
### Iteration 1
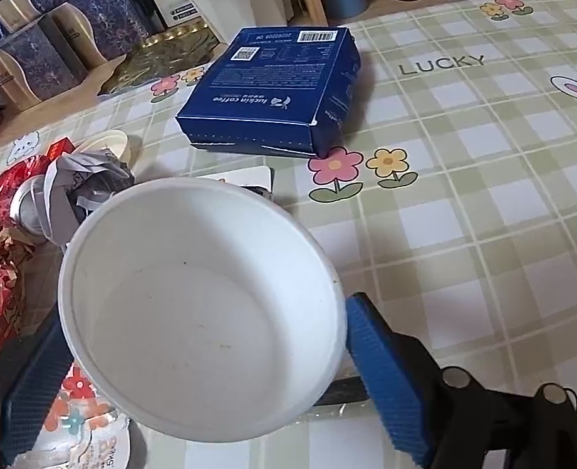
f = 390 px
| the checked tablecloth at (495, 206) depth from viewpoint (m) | 0.22 |

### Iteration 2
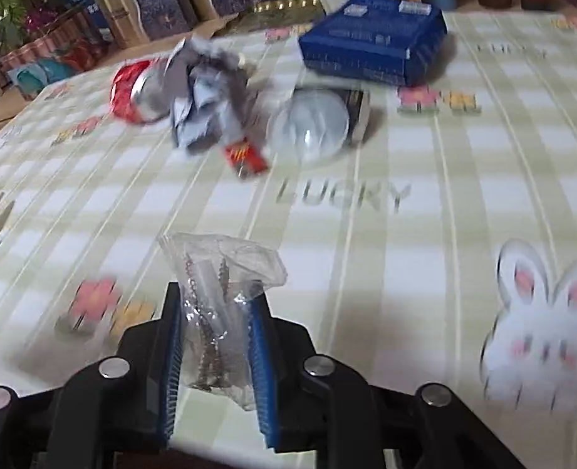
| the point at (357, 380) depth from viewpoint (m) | 0.08 |
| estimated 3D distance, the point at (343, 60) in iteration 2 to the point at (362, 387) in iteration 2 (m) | 0.33 |
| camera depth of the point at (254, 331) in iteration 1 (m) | 0.13 |
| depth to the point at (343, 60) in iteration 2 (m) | 0.34 |
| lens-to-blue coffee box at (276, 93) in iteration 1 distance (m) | 0.28 |
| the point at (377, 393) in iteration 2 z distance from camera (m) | 0.08 |
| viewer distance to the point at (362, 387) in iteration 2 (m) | 0.08 |
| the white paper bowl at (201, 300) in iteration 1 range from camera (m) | 0.13 |
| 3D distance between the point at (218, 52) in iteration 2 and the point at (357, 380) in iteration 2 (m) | 0.29 |
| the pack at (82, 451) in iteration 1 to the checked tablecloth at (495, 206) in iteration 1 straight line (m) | 0.30 |
